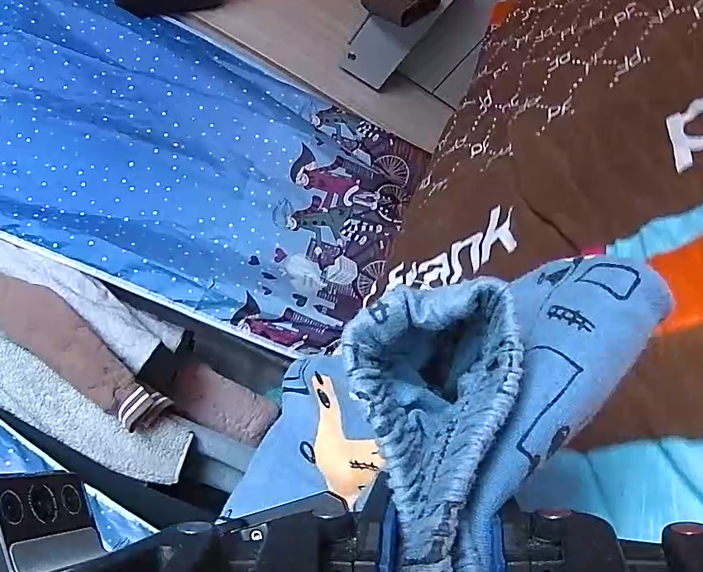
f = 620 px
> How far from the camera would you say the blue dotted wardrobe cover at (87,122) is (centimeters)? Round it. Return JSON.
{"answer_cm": 115}
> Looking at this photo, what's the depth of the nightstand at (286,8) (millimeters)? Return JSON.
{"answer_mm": 1548}
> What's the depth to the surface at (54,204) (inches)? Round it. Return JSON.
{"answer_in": 43}
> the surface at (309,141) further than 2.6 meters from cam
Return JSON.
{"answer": false}
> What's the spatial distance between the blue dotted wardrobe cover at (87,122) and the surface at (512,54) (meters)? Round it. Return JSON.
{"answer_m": 0.82}
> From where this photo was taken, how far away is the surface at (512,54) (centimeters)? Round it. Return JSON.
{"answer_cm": 86}
